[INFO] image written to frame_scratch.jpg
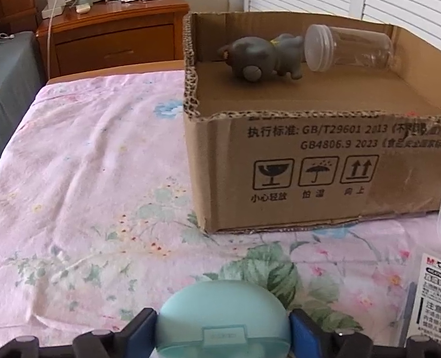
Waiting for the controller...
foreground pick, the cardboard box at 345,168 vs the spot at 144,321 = the spot at 144,321
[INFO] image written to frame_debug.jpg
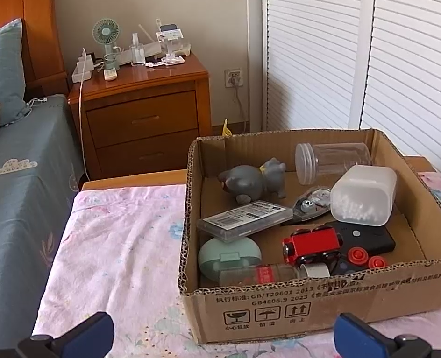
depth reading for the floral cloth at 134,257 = 0.374 metres
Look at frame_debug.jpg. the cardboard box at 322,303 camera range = 0.250 metres
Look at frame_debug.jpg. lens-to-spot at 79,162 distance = 1.132 metres
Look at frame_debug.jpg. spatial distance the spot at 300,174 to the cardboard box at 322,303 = 0.210 metres
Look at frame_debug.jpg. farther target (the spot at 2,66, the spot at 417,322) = the spot at 2,66
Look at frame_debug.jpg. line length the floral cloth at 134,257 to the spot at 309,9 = 0.991 metres
